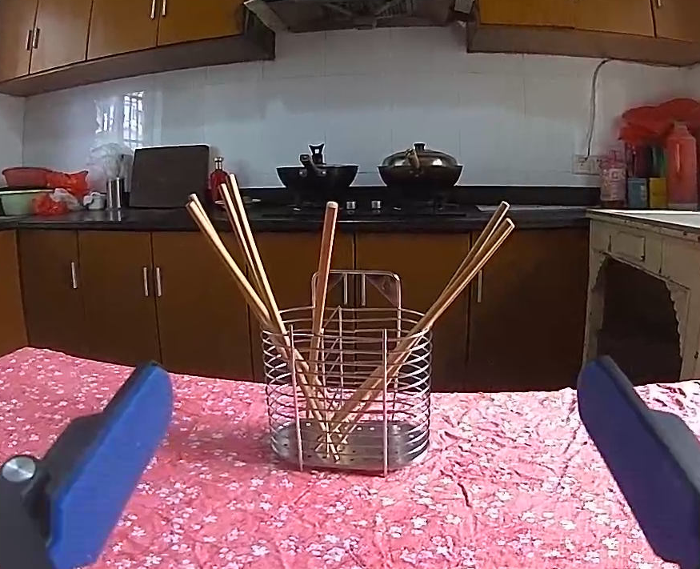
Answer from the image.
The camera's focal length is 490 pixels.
Given the point at (x=27, y=263) and the point at (x=590, y=354), return the one closer to the camera.
Answer:
point at (x=590, y=354)
Along the viewing direction, how far away is the point at (x=663, y=128)? Use metres. Number only.
Answer:
1.64
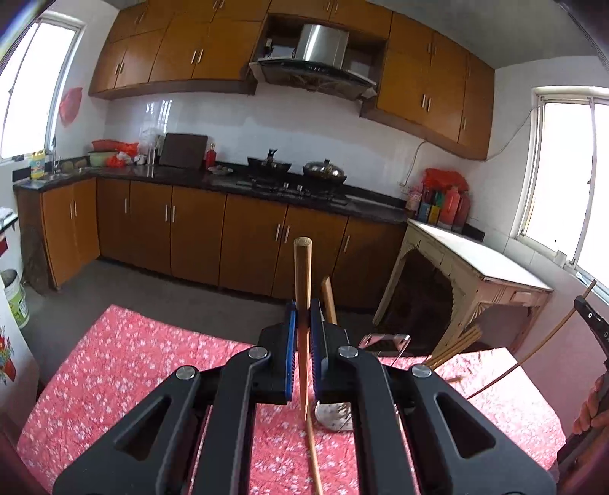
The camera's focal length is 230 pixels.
Given the point at (x=137, y=345) and the point at (x=153, y=286), return the one closer to the camera.
Answer:
point at (x=137, y=345)
Along the viewing direction, how far away is the point at (x=501, y=253)? Use metres. Number only.
Answer:
1.29
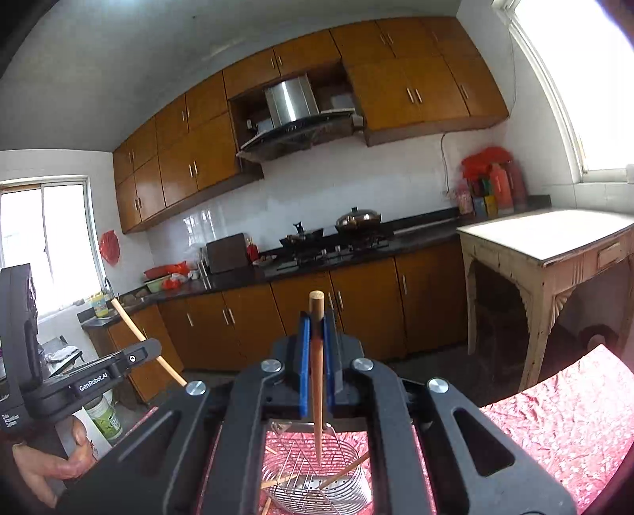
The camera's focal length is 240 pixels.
Given the point at (x=377, y=238) and the point at (x=470, y=229), return the one closer to the camera.
Answer:
point at (x=470, y=229)
Along the viewing direction, how far away is the point at (x=400, y=348)? Use metres. Number only.
Answer:
1.42
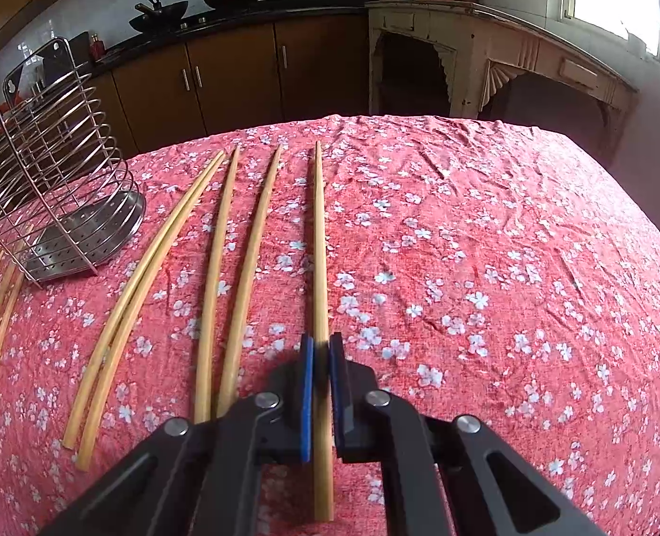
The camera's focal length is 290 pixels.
Given the point at (x=481, y=50) and the point at (x=536, y=132), return the one closer to the camera.
Answer:
point at (x=536, y=132)
Along the viewing direction, how far away is the point at (x=148, y=219)? Use metres. Number only.
Answer:
0.20
